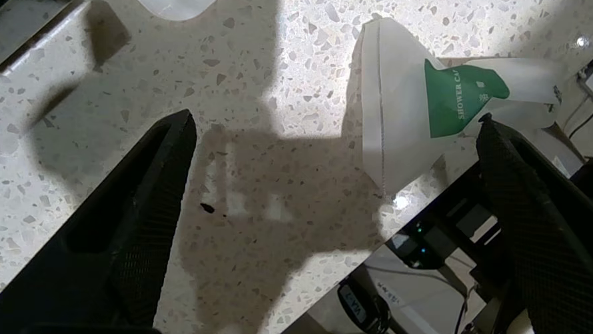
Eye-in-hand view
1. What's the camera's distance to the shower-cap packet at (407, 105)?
I'd estimate 15.0 centimetres.
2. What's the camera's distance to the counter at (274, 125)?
I'd estimate 17.9 centimetres.
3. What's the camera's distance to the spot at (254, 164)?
I'd estimate 18.3 centimetres.
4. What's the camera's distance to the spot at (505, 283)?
I'd estimate 33.0 centimetres.
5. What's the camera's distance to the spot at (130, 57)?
I'd estimate 16.2 centimetres.
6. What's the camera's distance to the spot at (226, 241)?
I'd estimate 19.1 centimetres.
